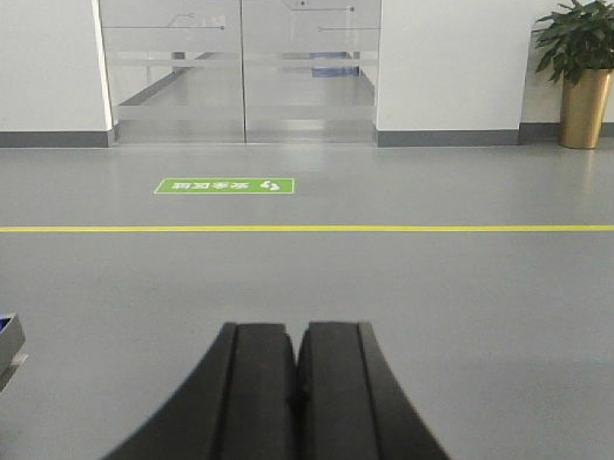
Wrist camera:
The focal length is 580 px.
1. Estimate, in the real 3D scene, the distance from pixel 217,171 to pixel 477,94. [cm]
Approximately 177.3 cm
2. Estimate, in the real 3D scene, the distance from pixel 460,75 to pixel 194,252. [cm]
Approximately 229.5 cm
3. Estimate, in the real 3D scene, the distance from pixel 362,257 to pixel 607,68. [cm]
Approximately 241.4 cm
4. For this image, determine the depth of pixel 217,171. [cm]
Approximately 336.3 cm
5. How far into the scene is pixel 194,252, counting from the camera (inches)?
Approximately 92.2 in
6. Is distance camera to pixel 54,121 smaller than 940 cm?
Yep
